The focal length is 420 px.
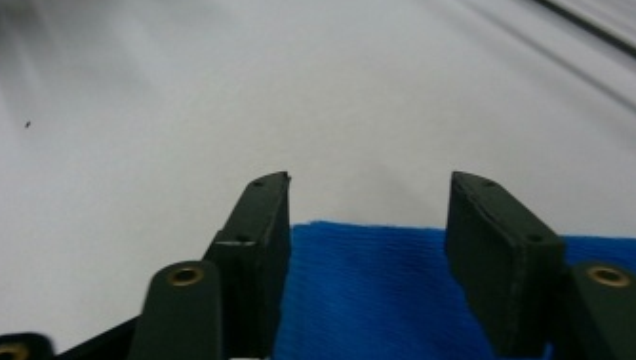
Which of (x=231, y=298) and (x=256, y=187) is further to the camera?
(x=256, y=187)

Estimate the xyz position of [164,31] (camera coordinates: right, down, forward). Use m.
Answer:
(-0.090, -0.087, 0.245)

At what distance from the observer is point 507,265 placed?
72mm

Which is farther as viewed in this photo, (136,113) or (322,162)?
(136,113)

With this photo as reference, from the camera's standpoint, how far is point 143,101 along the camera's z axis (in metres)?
0.22

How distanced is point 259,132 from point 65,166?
9.6 centimetres

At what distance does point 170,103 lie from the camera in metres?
0.21

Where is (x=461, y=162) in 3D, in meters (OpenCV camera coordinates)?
(0.059, -0.007, 0.169)

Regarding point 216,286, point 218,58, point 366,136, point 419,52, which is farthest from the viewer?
point 218,58

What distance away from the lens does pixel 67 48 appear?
0.823ft

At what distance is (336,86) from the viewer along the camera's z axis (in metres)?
0.20

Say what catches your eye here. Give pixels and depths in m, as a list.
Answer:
- rack (617, 14): 0.196 m
- blue cloth (377, 330): 0.137 m

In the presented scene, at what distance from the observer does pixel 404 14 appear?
8.67 inches

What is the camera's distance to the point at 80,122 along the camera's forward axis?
21.6 centimetres

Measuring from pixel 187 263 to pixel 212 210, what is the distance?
0.11 m

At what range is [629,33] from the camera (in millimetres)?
189

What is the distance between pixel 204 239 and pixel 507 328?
0.13 meters

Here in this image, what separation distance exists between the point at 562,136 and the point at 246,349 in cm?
15.5
